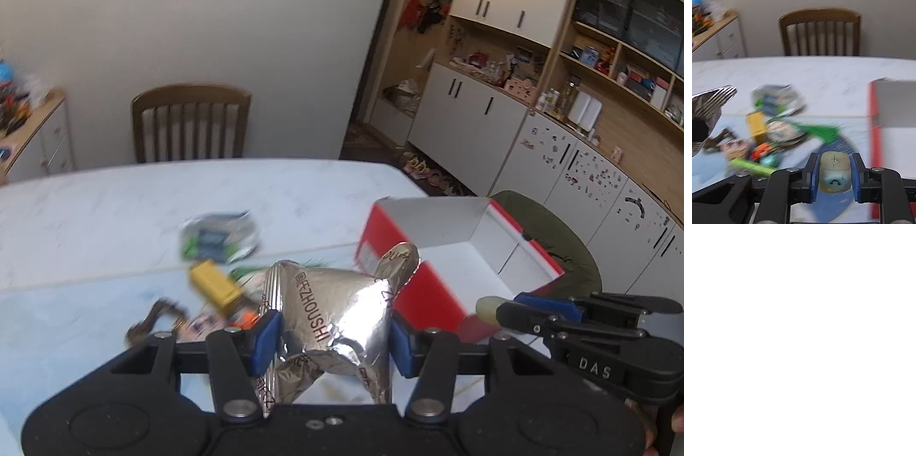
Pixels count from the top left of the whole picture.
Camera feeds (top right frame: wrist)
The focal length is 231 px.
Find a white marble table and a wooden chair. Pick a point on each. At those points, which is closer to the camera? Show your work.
White marble table: at (806, 74), depth ≈ 65.0 cm
Wooden chair: at (820, 33), depth ≈ 127.9 cm
Compare the depths: 65.0 < 127.9
Closer to the camera: white marble table
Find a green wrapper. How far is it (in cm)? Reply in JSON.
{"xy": [821, 131], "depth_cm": 45.6}
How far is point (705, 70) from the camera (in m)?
0.72
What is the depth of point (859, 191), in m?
0.10
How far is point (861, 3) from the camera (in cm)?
124.6
